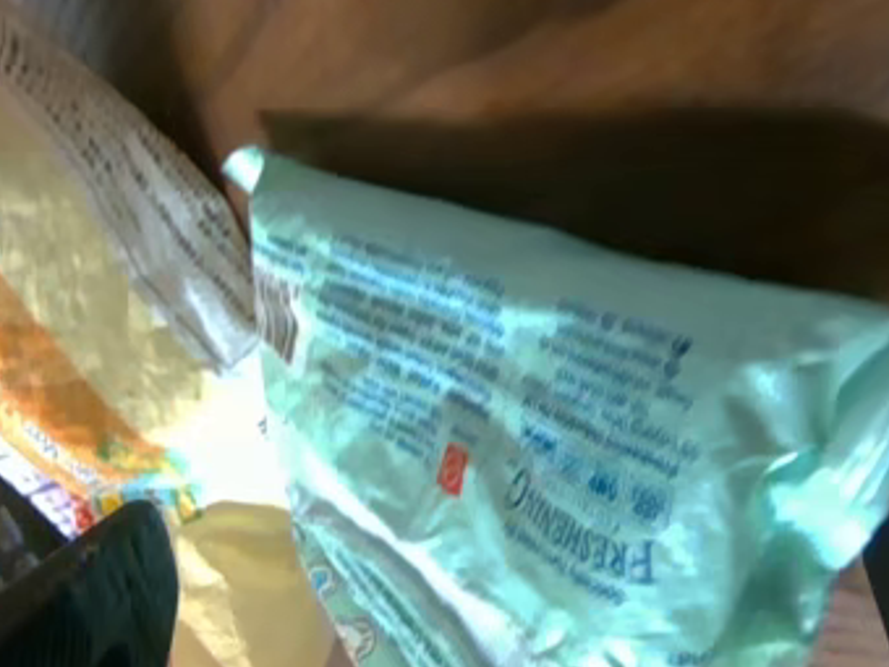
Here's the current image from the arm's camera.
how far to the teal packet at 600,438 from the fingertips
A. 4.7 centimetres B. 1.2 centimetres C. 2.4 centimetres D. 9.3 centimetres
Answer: C
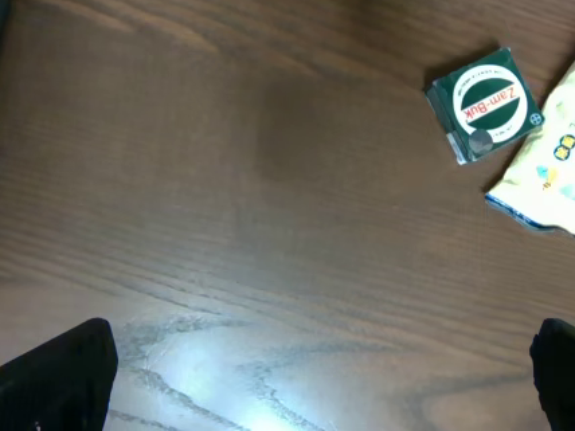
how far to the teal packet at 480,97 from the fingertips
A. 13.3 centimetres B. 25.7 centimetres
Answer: B
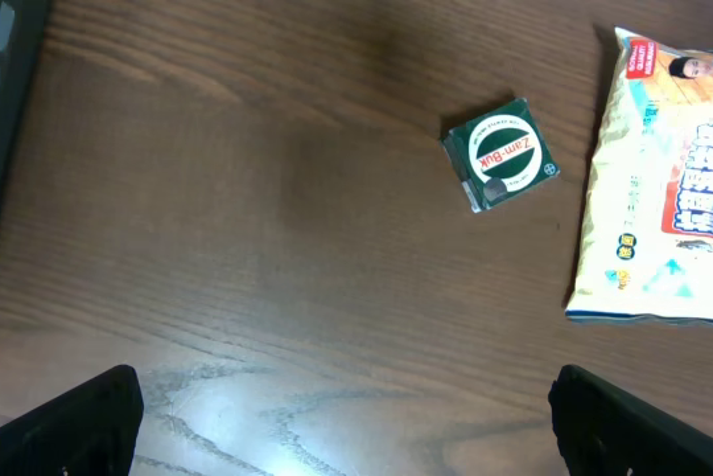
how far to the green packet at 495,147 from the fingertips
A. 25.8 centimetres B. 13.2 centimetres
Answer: A
